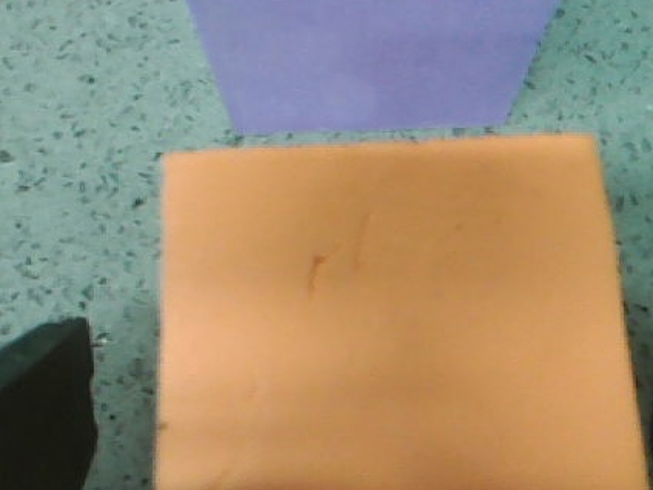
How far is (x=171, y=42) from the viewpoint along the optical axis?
0.575 feet

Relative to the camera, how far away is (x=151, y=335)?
15.7 cm

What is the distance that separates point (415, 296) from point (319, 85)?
0.204 feet

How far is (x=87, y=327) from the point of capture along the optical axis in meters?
0.097

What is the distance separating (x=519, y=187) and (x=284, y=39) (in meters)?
0.052

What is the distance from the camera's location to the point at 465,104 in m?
0.154

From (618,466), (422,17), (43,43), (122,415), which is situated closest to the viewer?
(618,466)

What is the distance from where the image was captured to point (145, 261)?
0.161m

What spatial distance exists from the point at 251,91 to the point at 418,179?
0.188ft

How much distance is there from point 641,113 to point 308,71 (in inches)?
3.08

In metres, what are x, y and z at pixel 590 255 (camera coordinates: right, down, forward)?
(0.034, 0.001, 0.096)

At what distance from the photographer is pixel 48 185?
16.7 centimetres

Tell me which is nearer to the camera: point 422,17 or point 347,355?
point 347,355

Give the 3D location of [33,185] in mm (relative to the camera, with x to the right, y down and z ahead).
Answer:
(-63, -13, 167)

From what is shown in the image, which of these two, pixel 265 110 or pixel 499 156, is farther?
pixel 265 110

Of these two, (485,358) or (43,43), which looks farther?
(43,43)

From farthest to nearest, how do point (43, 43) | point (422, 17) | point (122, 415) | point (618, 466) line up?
1. point (43, 43)
2. point (122, 415)
3. point (422, 17)
4. point (618, 466)

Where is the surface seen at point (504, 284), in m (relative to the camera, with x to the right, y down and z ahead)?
(0.023, 0.005, 0.096)

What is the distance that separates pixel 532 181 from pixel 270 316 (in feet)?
0.128

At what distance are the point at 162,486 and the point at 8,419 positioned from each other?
21 mm

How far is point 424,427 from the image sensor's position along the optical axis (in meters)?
0.092

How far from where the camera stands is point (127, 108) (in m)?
0.171

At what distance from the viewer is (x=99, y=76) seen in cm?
17.3
